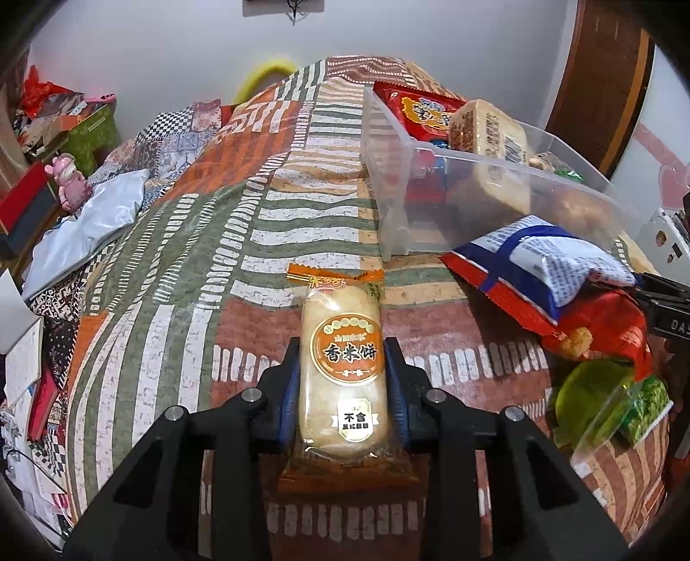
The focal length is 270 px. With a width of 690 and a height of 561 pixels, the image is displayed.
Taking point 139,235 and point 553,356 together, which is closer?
point 553,356

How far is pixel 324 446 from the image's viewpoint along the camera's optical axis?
0.08 meters

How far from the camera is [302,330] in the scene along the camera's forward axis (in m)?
0.11

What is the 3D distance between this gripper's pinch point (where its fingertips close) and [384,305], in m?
0.03

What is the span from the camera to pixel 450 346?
0.12 meters

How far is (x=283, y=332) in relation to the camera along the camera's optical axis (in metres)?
0.13

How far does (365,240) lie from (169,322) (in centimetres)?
13.2

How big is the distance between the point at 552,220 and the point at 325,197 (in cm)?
17.8

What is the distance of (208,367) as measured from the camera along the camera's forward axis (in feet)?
0.37

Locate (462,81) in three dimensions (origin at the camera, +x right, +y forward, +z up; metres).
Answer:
(0.769, 1.267, 1.304)

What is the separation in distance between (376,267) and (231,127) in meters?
0.39

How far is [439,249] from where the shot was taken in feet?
0.54

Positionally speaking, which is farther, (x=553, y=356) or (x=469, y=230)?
(x=469, y=230)

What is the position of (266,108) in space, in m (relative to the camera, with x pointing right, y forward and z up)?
(-0.126, 0.345, 0.271)

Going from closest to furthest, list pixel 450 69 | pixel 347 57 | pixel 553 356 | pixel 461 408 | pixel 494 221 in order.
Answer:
1. pixel 461 408
2. pixel 553 356
3. pixel 494 221
4. pixel 347 57
5. pixel 450 69

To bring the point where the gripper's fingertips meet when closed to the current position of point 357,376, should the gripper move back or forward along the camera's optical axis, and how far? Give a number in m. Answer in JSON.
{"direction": "back", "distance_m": 0.039}

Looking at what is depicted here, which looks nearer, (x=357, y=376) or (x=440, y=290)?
(x=357, y=376)

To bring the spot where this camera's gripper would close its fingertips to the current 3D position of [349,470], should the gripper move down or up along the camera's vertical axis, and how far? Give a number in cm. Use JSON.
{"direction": "down", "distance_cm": 3.2}

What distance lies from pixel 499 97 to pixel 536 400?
7.045ft

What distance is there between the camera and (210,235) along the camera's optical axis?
166mm

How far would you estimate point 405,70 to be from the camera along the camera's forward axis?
1.574 feet

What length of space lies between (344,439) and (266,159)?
0.831ft

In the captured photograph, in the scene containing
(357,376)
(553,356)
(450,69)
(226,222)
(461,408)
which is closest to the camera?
(461,408)

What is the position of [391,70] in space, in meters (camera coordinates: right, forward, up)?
(0.102, 0.455, 0.466)

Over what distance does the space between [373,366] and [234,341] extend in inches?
2.77

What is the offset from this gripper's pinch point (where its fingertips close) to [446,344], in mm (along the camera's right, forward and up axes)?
(51, -6, 2)

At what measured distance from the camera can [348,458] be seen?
76 mm
